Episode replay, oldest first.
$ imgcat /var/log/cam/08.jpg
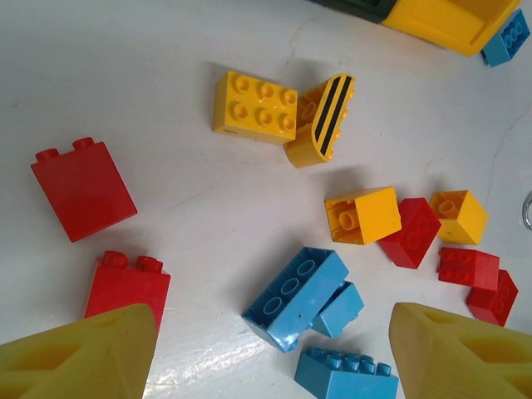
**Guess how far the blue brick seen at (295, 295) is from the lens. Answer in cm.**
around 18.4 centimeters

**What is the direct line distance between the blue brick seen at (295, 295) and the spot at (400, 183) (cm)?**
around 15.3 centimeters

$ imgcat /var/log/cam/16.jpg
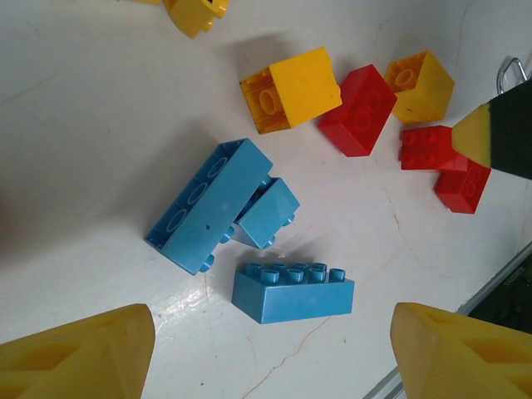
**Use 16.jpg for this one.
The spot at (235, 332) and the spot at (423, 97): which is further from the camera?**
the spot at (423, 97)

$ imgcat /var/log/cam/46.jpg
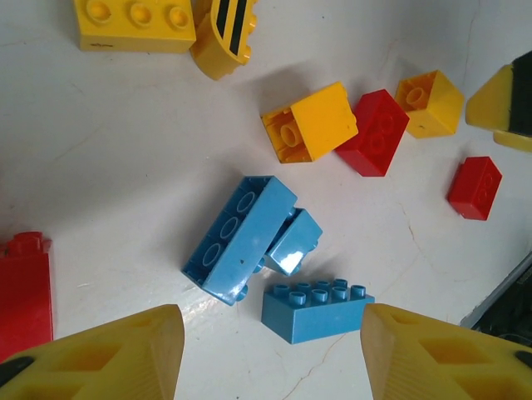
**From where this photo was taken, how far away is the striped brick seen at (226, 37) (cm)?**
around 14.5 centimeters

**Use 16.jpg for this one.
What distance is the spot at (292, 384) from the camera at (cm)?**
around 21.2 centimeters

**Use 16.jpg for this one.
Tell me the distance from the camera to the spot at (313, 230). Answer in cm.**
around 21.4 centimeters

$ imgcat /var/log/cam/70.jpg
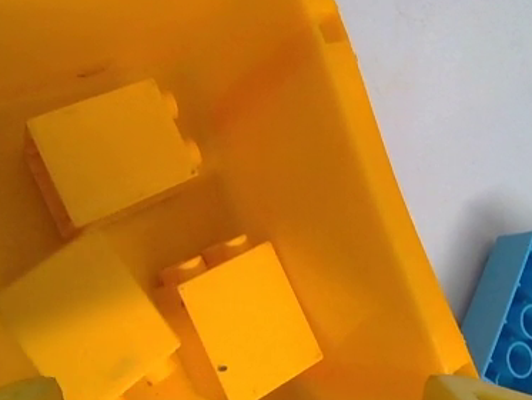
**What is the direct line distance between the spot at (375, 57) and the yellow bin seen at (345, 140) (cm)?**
around 11.7 centimeters

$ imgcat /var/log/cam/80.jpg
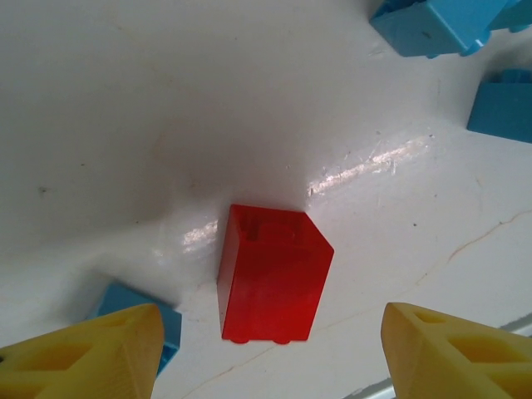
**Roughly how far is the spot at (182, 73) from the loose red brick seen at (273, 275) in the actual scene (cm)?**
around 7.2 centimeters

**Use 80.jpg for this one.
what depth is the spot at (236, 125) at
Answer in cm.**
around 11.7 centimeters

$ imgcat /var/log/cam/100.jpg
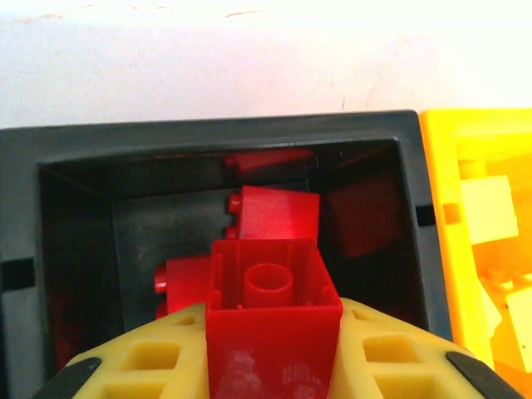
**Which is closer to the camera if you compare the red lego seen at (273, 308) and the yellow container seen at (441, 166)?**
the red lego

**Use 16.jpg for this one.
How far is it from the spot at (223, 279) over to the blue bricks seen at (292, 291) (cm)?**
around 4.0 centimeters

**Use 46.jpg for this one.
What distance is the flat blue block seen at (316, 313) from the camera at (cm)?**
around 18.0 centimeters

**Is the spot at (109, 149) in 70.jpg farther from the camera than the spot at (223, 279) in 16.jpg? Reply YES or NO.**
NO

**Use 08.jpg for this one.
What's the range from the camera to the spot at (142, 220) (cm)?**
around 17.5 centimeters

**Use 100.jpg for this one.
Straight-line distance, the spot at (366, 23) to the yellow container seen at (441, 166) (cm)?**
around 13.2 centimeters

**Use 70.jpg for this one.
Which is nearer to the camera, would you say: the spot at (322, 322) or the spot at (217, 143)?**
the spot at (322, 322)

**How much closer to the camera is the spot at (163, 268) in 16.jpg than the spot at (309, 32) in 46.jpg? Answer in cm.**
4.3 centimeters

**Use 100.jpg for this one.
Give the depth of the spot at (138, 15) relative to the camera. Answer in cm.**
around 16.4 centimeters

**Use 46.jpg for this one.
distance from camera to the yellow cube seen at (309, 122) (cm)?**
around 17.1 centimeters

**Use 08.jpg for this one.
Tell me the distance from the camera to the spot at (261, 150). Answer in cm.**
around 21.3 centimeters

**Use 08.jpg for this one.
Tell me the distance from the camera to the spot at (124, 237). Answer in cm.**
around 17.1 centimeters

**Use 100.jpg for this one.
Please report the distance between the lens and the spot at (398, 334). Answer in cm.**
around 7.0 centimeters

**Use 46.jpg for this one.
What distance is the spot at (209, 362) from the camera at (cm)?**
around 18.3 centimeters

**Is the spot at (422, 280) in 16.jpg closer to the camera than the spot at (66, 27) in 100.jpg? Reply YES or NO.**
NO

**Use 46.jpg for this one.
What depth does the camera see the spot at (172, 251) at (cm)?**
around 16.9 centimeters

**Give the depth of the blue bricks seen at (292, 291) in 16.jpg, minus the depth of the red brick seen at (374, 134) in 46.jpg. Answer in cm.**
-4.3 centimeters

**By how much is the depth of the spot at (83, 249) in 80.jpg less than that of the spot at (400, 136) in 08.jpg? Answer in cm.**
15.9 centimeters

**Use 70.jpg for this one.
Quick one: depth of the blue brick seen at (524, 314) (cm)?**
around 22.2 centimeters

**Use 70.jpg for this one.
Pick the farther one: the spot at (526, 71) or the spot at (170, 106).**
the spot at (526, 71)

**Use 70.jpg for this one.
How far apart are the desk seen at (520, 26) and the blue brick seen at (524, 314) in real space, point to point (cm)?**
around 14.2 centimeters

